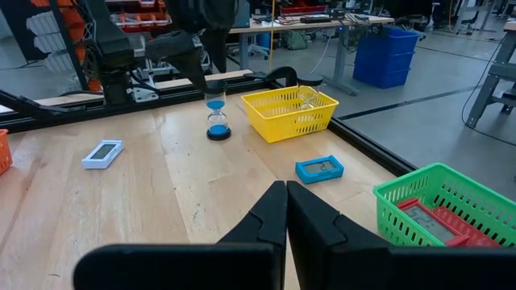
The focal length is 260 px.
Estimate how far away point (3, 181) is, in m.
0.381
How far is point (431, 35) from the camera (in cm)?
525.0
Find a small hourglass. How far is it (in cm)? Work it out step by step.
Position in the image: (309, 80)
Edge pixels: (297, 91), (318, 91)
Size in pixels = 318 - 297 = 21 px
Real size ≈ 3.9 cm
Depth = focal length · real size / size in pixels = 260 · 3.9 / 21 = 48.3 cm
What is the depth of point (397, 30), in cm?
266.7
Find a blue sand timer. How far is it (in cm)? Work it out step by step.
Position in the image: (219, 131)
Edge pixels: (216, 81), (219, 139)
Size in pixels = √((219 - 216)² + (139 - 81)²) = 58 px
Real size ≈ 10.5 cm
Depth = focal length · real size / size in pixels = 260 · 10.5 / 58 = 47.1 cm
